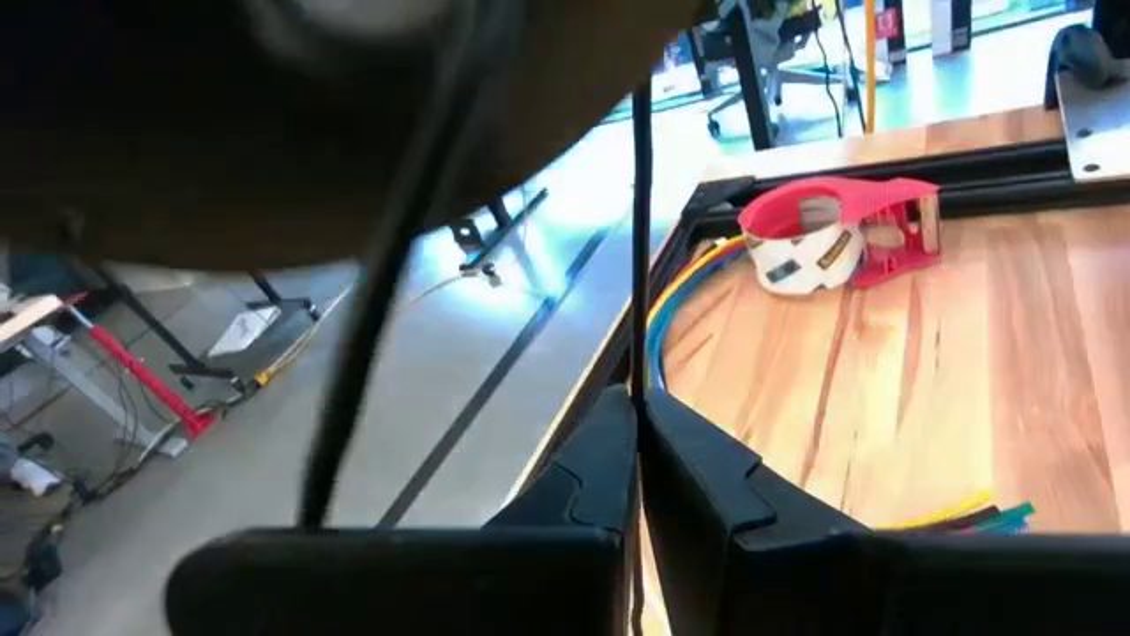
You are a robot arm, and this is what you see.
the red tape dispenser how wide
(Unit: m)
approximately 0.080 m

How far off is the red tape dispenser from whoever took this picture in m?
approximately 0.398 m

